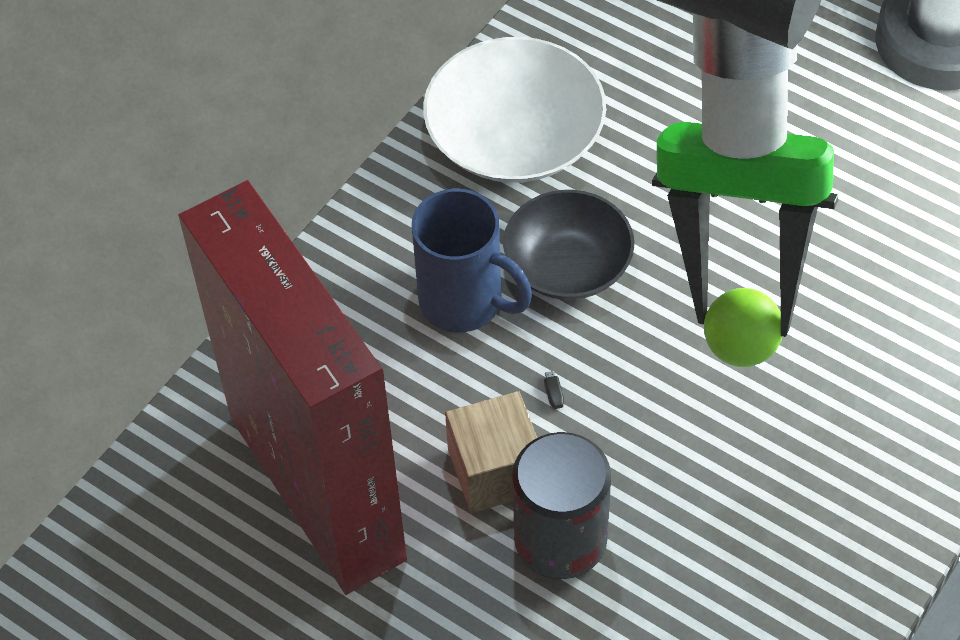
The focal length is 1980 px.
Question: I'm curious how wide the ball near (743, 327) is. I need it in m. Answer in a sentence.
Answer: The ball near (743, 327) is roughly 0.05 m across.

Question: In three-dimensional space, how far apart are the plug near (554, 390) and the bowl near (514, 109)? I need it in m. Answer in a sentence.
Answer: The distance of the plug near (554, 390) from the bowl near (514, 109) is about 0.30 m.

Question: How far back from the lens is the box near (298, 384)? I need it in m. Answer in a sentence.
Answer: The box near (298, 384) lies at roughly 1.32 m from the camera.

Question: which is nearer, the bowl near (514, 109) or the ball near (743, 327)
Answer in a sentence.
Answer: In this photo, of the bowl near (514, 109) and the ball near (743, 327), the one closer to the camera is the ball.

